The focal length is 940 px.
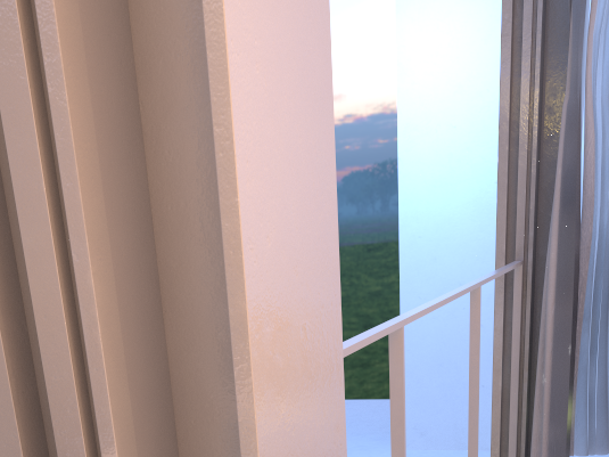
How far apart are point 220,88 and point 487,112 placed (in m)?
8.20

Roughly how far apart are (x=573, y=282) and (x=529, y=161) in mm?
288

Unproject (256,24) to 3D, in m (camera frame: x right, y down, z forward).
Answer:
(-0.02, -0.08, 0.49)

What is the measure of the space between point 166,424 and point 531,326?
1834mm

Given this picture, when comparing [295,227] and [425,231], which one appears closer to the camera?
[295,227]

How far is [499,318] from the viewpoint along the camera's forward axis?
2263mm

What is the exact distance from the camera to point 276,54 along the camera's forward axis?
0.51m

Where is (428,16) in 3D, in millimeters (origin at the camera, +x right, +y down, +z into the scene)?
(946, -1480, 8635)

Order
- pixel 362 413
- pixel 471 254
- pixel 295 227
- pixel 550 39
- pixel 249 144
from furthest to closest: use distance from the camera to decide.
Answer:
pixel 362 413 → pixel 471 254 → pixel 550 39 → pixel 295 227 → pixel 249 144

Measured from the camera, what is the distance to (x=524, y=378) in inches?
88.5

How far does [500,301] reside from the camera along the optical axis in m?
2.26

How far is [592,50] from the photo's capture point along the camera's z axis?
7.32ft

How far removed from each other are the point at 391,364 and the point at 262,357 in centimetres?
72

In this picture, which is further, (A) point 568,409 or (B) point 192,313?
(A) point 568,409

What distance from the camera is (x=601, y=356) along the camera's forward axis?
7.21 feet

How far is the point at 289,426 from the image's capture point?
50 cm

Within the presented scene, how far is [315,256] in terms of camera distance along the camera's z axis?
555 mm

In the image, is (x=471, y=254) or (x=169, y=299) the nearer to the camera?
(x=169, y=299)

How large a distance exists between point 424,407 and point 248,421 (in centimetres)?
841

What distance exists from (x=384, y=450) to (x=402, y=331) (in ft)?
25.6

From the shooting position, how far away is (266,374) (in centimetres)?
47

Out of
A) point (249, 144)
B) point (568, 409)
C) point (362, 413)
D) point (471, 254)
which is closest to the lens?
point (249, 144)

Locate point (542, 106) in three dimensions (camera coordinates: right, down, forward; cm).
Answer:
(50, -23, 231)
